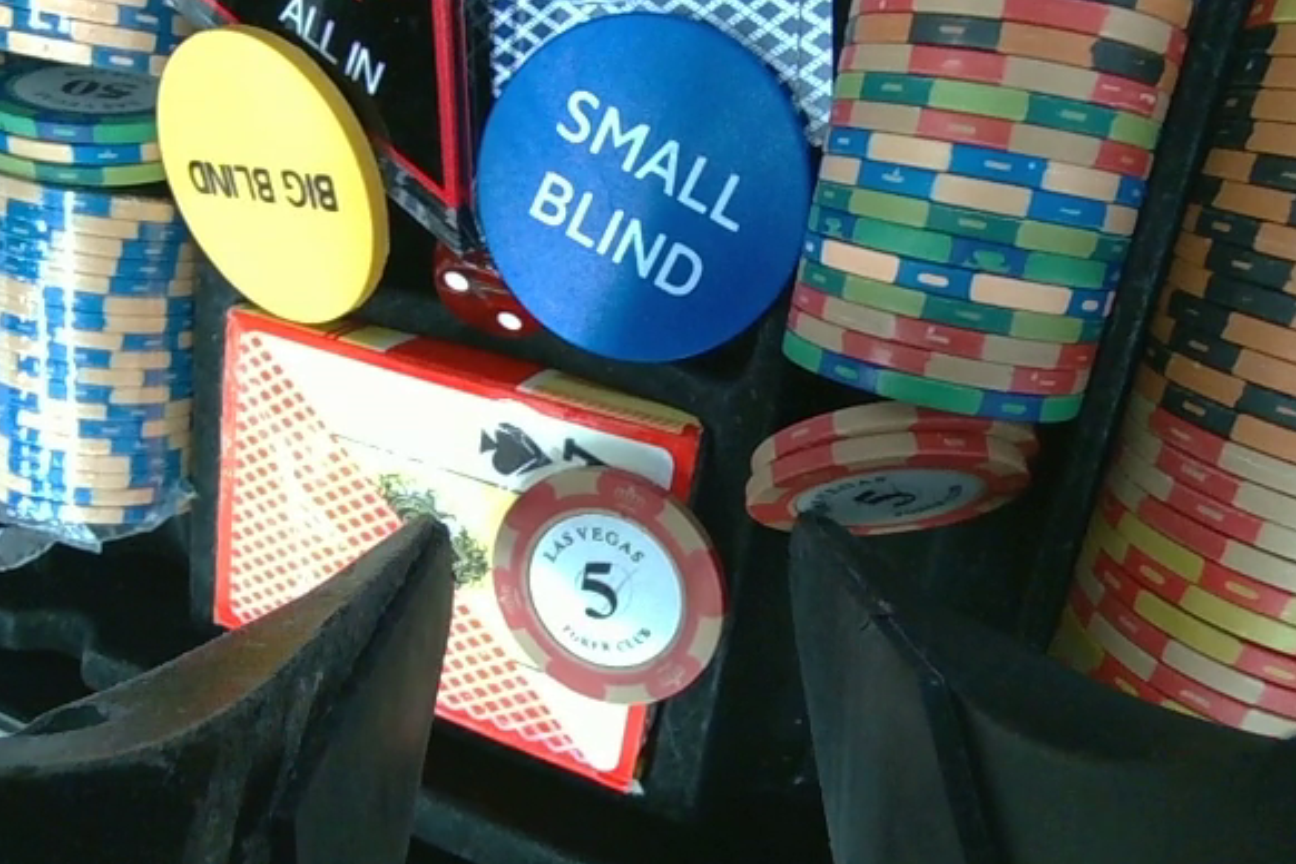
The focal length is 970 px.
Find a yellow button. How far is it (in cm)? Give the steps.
Location: (272, 170)
Endpoints: (213, 29), (333, 317)
Size in the image = √((333 − 213)² + (317 − 29)²) = 312 px
Actual size ≈ 4.7 cm
Distance from the camera = focal length × actual size / size in the image = 970 × 4.7 / 312 = 14.6 cm
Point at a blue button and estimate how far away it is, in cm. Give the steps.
Location: (646, 183)
Endpoints: (643, 14), (643, 359)
Size in the image = 359 − 14 = 345 px
Actual size ≈ 4.7 cm
Distance from the camera = focal length × actual size / size in the image = 970 × 4.7 / 345 = 13.2 cm
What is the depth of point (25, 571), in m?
0.201
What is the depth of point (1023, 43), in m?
0.102
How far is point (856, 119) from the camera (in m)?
0.115
